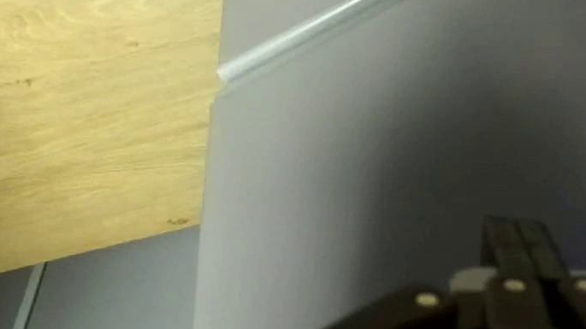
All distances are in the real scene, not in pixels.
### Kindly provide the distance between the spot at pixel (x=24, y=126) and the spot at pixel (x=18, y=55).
9.4 cm.

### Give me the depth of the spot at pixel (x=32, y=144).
80.7 cm.

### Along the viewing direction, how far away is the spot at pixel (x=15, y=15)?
70.7 cm.

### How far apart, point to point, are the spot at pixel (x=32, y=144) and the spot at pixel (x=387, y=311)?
76.7 cm.

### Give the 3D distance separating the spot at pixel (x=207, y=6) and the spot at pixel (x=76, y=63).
16.0 cm.

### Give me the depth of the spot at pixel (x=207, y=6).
70.7 cm.

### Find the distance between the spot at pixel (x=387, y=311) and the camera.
11.3 cm.

